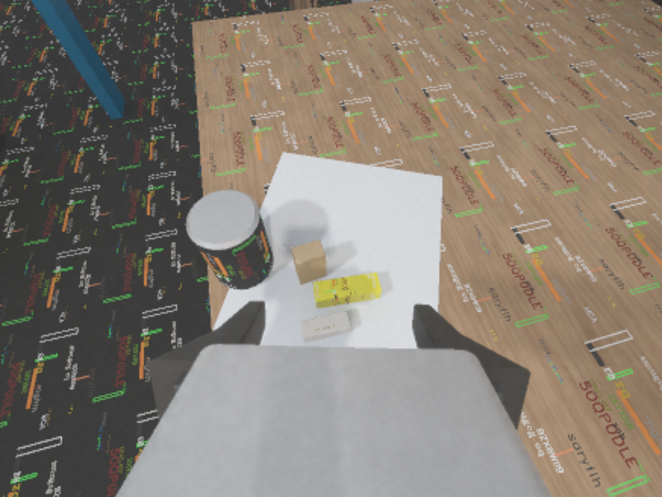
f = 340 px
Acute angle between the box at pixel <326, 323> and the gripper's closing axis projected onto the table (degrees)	15
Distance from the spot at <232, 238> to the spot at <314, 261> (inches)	4
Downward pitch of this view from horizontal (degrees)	61
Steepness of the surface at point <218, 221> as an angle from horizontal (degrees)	0
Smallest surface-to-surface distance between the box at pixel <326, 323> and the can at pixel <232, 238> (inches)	3
